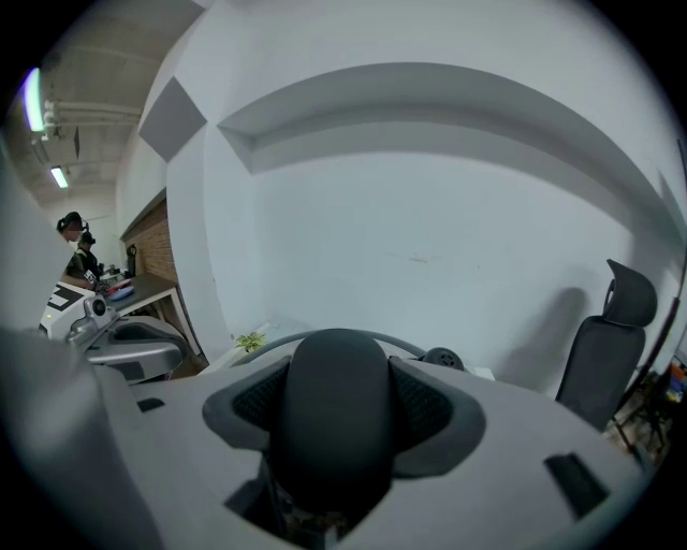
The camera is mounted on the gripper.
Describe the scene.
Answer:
A fisheye view shows a plain white wall with a recessed arch-like edge, and a dark rounded gripper part in the foreground. On the left, people stand near a table beyond a white machine, under ceiling lights. On the right is a black high-backed chair with a headrest.
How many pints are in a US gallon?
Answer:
There are 8 pints in a US gallon.
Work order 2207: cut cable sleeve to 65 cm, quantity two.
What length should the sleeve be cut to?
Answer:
65 cm
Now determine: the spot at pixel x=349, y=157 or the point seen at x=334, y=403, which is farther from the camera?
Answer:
the spot at pixel x=349, y=157
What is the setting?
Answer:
An indoor workspace or lab
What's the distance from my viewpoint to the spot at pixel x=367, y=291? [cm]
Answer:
48.9 centimetres
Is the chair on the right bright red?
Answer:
No, the chair on the right is black.
